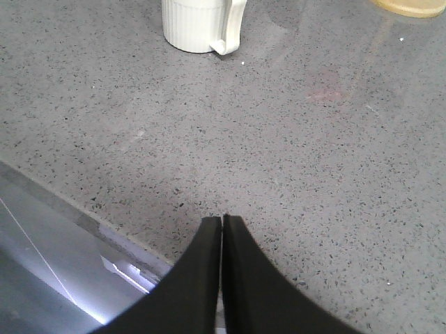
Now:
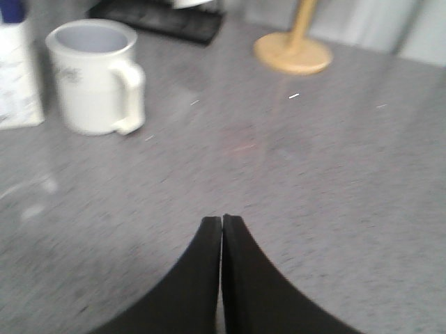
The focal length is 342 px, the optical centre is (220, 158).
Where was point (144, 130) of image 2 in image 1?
[239, 54]
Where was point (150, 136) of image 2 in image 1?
[244, 61]
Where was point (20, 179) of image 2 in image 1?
[126, 83]
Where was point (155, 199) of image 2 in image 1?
[245, 122]
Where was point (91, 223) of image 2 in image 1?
[187, 133]
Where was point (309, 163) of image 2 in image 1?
[405, 114]
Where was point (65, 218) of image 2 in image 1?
[164, 125]
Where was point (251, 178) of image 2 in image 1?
[342, 118]
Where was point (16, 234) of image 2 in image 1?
[123, 130]
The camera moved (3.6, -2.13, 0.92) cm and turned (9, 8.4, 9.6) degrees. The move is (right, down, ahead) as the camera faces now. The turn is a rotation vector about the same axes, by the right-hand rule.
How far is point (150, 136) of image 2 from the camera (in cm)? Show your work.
Same point in image 1: (244, 61)
Lens distortion: small
Corrected for the turn = (244, 61) rotated by (-9, -8.4, -9.6) degrees = (182, 118)
Parallax in x = 182 − 150 = 32 px
Pixels from centre = 182 − 220 = -38 px
Depth = (focal length × move right − pixels from centre × move ahead) / parallax = (342 × 3.6 − (-38) × 0.92) / 32 = (1231.2 − (-34.96)) / 32 = 1266.16 / 32 = 39.6 cm
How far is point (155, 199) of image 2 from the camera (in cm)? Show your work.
Same point in image 1: (245, 122)
Lens distortion: small
Corrected for the turn = (245, 122) rotated by (-9, -8.4, -9.6) degrees = (193, 176)
Parallax in x = 193 − 155 = 38 px
Pixels from centre = 193 − 220 = -27 px
Depth = (focal length × move right − pixels from centre × move ahead) / parallax = (342 × 3.6 − (-27) × 0.92) / 38 = (1231.2 − (-24.84)) / 38 = 1256.04 / 38 = 33.1 cm
